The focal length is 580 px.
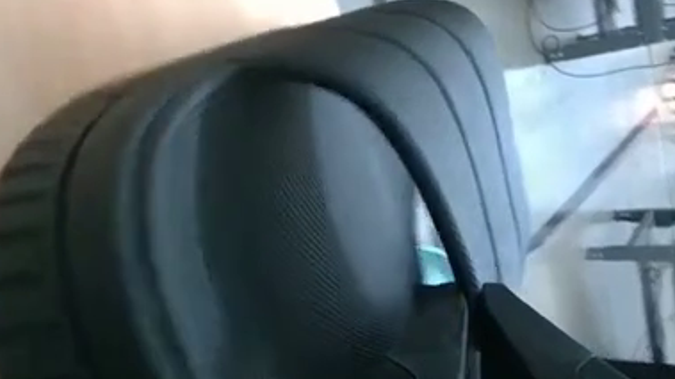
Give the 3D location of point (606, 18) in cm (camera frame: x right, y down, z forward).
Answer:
(133.5, -85.2, 273.2)

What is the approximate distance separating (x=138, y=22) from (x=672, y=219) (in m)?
3.778

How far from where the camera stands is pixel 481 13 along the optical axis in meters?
2.338

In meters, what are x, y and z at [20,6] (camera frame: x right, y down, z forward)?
(-0.083, -0.049, 0.169)

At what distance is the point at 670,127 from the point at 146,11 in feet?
16.969

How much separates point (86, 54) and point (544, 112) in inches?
109.92

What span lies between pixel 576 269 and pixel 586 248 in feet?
0.618

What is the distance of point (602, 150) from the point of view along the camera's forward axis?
11.068 feet

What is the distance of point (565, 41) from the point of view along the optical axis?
2.844 metres

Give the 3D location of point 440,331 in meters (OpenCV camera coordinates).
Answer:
(0.015, 0.021, 0.082)

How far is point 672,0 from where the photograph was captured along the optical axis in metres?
2.582

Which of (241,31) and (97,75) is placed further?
(241,31)

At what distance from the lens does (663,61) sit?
447.8 cm

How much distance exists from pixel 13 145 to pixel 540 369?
15.0 cm

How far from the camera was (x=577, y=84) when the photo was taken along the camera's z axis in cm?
308.9

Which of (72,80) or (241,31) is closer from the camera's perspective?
(72,80)

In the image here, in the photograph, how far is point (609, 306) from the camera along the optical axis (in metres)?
3.384

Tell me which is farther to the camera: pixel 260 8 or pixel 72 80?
pixel 260 8

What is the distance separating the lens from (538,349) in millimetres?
74

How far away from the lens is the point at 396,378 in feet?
0.225
